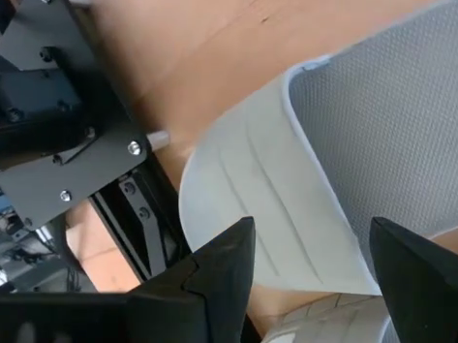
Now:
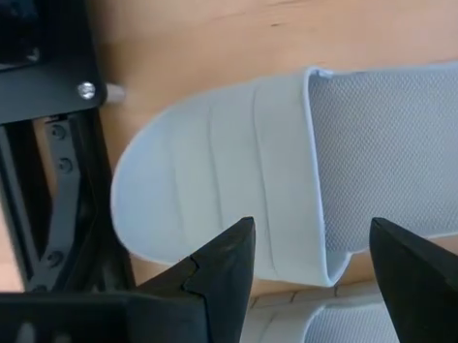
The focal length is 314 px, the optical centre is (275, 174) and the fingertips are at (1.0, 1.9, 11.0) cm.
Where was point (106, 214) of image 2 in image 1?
[186, 246]
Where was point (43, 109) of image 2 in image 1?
[113, 174]
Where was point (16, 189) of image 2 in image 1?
[124, 237]
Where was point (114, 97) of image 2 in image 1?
[158, 144]
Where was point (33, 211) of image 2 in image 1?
[140, 251]
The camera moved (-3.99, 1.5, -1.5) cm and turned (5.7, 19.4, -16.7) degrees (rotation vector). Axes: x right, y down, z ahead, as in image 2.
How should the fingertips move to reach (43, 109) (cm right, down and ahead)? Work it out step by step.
Match in image 1: (113, 174)
Lens distortion: small
Without the rotation = (113, 174) rotated by (-5.7, -19.4, 16.7) degrees = (-51, 131)
Shift in x = -51 - 43 = -94 px
Pixels from centre = -51 - 275 = -326 px
Depth = (focal length * move right - pixels from centre * move ahead) / shift = (314 * (-3.99) - (-326) * (-1.5)) / (-94) = (-1252.86 - 489) / (-94) = -1741.86 / (-94) = 18.5 cm
Right of the camera ~ -13.9 cm
Down from the camera ~ -3.9 cm
Offset = (right, down, depth) - fingertips = (-13.9, -3.9, 18.5) - (1.0, 1.9, 11.0) = (-14.9, -5.8, 7.5) cm
Is that point where the fingertips would close? no
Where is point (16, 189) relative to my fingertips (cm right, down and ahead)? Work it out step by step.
Match in image 1: (124, 237)
Lens distortion: small
Without the rotation = (124, 237) rotated by (-5.7, -19.4, 16.7) degrees = (-67, 214)
Shift in x = -67 - 16 = -83 px
Pixels from centre = -67 - 275 = -342 px
Depth = (focal length * move right - pixels from centre * move ahead) / shift = (314 * (-3.99) - (-342) * (-1.5)) / (-83) = (-1252.86 - 513) / (-83) = -1765.86 / (-83) = 21.3 cm
Right of the camera ~ -17.8 cm
Down from the camera ~ 1.0 cm
Offset = (right, down, depth) - fingertips = (-17.8, 1.0, 21.3) - (1.0, 1.9, 11.0) = (-18.8, -0.9, 10.3) cm
Is that point where the fingertips would close? no
